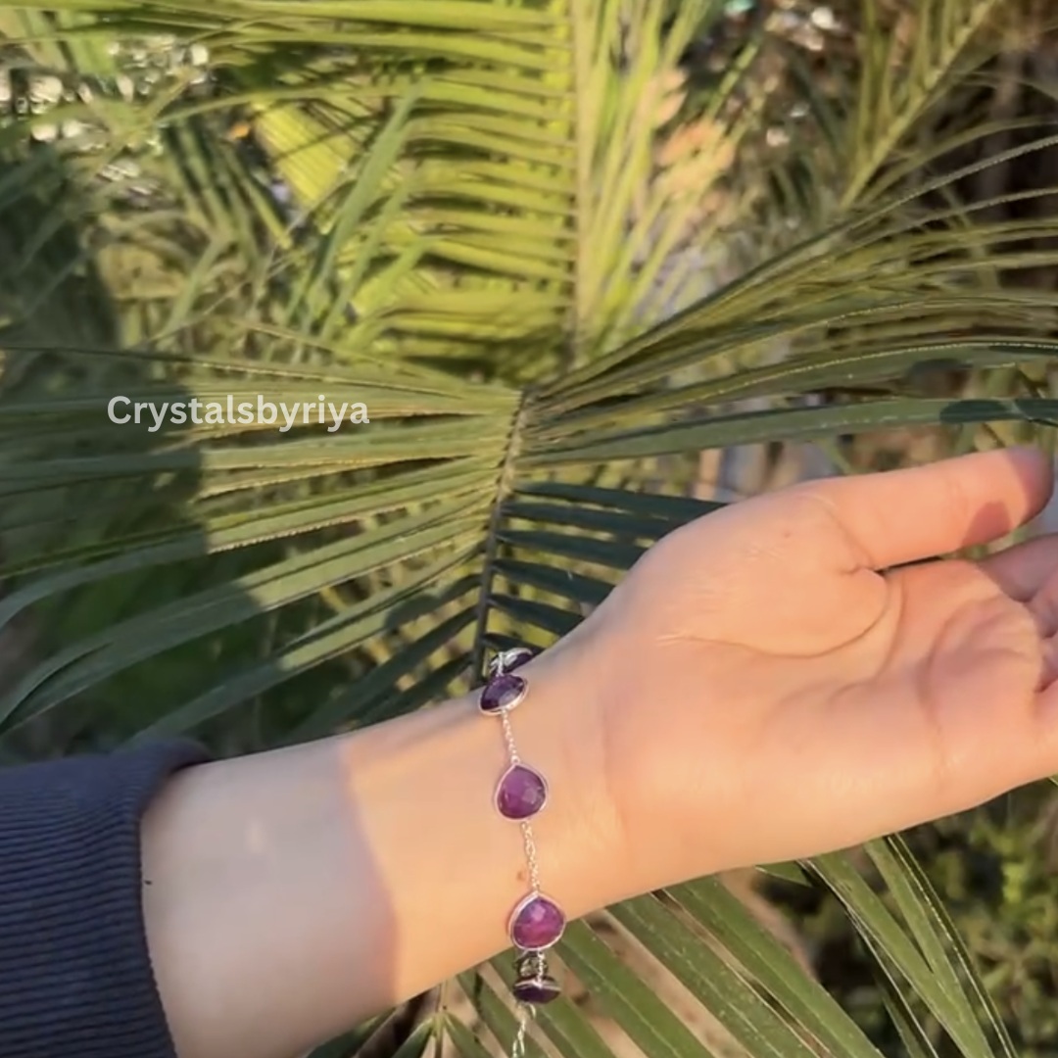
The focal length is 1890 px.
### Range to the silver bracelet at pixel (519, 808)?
About 40.9 cm

